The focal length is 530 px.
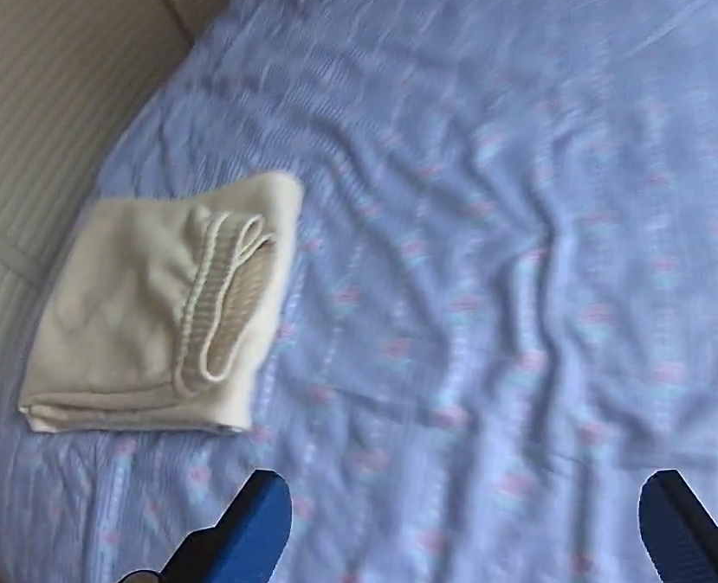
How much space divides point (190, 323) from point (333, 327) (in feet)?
0.41

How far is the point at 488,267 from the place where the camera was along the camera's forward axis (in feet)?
1.33

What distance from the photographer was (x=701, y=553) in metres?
0.07

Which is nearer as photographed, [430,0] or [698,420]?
[698,420]

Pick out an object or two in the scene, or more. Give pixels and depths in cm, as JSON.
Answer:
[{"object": "ribbed knit waistband", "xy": [226, 300], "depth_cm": 44.7}, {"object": "pants", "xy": [153, 303], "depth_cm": 46.9}]

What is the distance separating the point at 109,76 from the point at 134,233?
102.0 cm

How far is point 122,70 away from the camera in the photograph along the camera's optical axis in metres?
1.29

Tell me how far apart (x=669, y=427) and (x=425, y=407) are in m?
0.17

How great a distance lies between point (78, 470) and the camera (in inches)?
17.93

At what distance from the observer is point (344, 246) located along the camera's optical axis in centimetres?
46.7

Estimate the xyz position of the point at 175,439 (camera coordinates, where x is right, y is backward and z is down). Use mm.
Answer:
(-166, -440, 126)

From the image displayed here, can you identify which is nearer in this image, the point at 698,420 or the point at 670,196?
the point at 698,420

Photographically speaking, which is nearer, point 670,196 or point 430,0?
point 670,196

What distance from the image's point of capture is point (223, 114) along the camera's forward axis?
651 mm

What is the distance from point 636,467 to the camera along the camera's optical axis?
0.980 feet

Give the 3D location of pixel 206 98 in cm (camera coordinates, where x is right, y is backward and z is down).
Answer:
(-22.2, -69.6, -26.9)

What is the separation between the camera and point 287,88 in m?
0.62

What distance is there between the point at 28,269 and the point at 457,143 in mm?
1079
